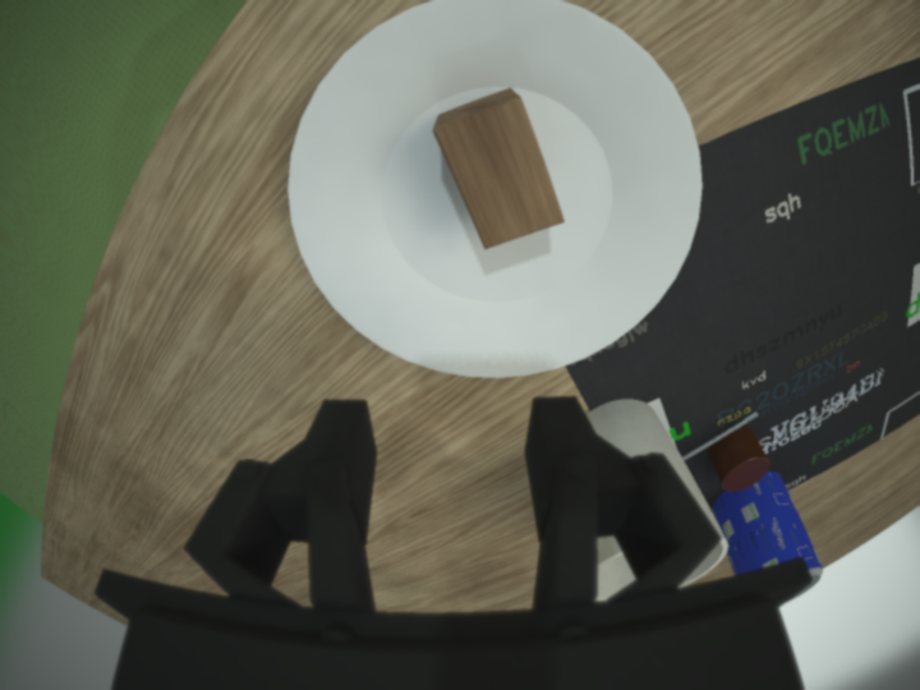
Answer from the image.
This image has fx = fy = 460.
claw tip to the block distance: 10 cm
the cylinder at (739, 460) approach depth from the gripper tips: 10 cm
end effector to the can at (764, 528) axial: 6 cm
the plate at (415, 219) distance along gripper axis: 13 cm
